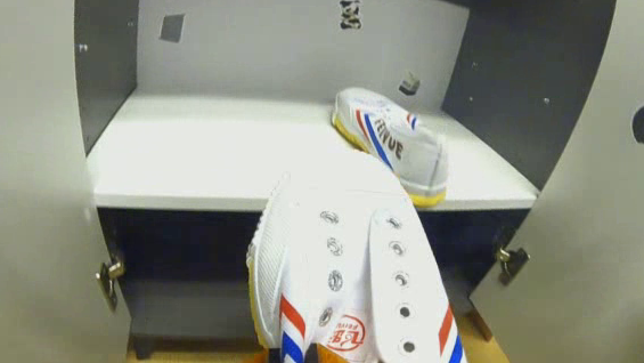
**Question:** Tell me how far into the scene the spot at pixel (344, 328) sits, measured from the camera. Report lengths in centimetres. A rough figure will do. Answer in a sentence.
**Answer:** The depth is 15 centimeters.

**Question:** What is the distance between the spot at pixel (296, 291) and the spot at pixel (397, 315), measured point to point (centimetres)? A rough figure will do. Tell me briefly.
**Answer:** About 4 centimeters apart.

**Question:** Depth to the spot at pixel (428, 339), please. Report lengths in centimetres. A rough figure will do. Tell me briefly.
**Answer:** Approximately 14 centimeters.

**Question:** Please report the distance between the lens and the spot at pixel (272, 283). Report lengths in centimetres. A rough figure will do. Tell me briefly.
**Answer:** 15 centimeters from the camera.

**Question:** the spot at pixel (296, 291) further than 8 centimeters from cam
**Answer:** Yes.

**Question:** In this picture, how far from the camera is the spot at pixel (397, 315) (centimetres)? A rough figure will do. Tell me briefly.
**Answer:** Roughly 14 centimeters from the viewpoint.

